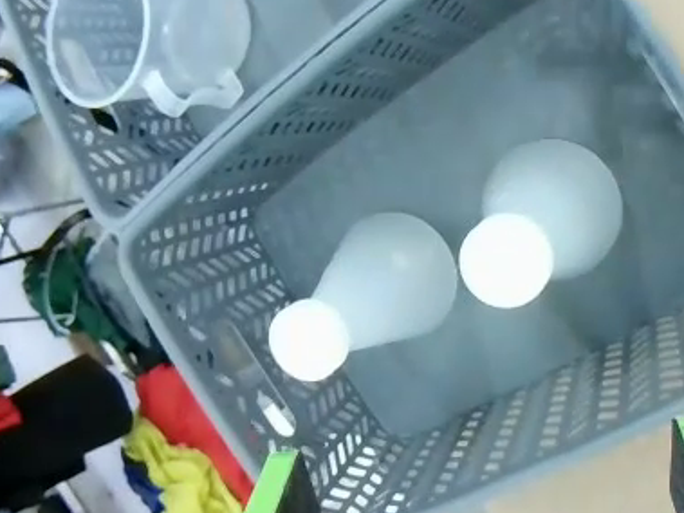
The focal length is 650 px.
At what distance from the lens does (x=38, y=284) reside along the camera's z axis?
169.5 centimetres

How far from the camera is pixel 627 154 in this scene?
1.163 ft

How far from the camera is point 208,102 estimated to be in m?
0.411

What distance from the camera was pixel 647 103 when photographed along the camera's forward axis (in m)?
0.343

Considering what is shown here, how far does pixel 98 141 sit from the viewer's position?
0.399 meters

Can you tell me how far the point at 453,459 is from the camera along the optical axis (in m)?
0.370

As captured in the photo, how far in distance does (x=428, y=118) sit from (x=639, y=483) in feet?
0.941

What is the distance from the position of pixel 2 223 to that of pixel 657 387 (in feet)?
5.201

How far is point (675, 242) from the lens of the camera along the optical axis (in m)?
0.353

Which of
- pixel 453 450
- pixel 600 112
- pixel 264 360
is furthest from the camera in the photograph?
pixel 264 360

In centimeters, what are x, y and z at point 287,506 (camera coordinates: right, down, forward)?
(-1.2, 5.1, 12.9)

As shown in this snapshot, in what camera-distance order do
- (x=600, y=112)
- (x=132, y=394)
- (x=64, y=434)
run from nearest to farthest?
(x=600, y=112) → (x=64, y=434) → (x=132, y=394)

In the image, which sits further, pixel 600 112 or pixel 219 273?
pixel 219 273

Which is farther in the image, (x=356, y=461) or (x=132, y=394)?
(x=132, y=394)

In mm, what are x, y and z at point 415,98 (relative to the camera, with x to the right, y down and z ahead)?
(45, -100, 405)

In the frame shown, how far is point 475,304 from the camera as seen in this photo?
41.8cm

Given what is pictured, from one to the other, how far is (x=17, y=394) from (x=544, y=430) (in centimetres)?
127.0

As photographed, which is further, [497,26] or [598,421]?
[497,26]

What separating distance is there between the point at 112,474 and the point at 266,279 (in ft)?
6.405

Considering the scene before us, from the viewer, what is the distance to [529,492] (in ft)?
1.444

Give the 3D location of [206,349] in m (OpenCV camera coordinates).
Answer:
(-0.083, 0.056, 0.392)

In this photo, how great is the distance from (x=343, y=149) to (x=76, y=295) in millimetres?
1424

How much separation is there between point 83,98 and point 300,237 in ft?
0.584
